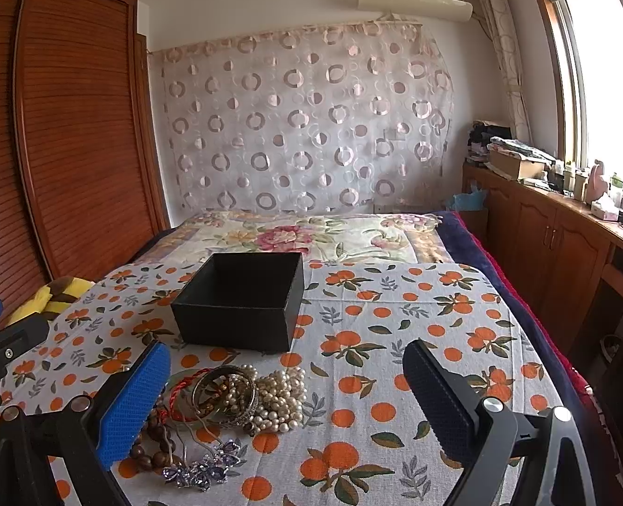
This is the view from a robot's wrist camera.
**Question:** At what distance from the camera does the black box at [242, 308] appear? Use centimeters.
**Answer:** About 26.4 cm from the camera.

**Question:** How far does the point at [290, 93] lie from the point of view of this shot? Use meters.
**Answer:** Looks like 1.896 m.

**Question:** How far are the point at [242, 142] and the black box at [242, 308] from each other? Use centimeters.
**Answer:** Around 207.1 cm.

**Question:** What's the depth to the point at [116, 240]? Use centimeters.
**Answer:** It's about 105.2 cm away.

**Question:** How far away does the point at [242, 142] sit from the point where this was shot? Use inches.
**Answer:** The depth is 81.4 in.

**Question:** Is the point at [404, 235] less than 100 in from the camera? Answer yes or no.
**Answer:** yes

